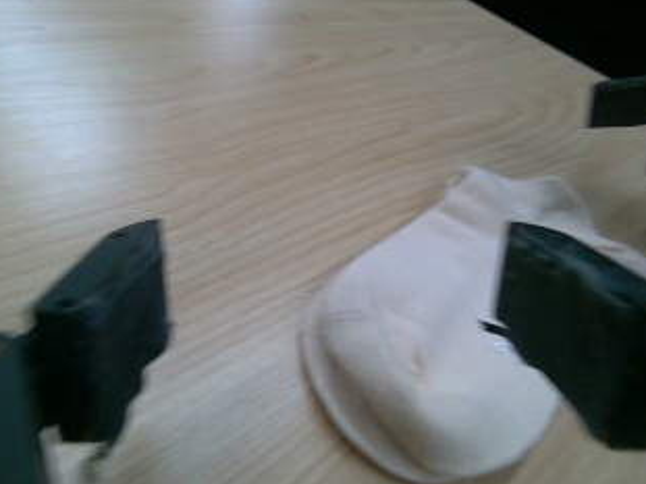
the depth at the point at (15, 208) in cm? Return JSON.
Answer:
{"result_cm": 15.5}
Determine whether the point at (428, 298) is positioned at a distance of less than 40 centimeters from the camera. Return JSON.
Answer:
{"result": true}
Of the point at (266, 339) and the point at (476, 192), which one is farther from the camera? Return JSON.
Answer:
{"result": "point at (476, 192)"}
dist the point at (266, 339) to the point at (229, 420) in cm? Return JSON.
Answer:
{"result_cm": 3.0}
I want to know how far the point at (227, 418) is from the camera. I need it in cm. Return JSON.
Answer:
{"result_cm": 12.9}
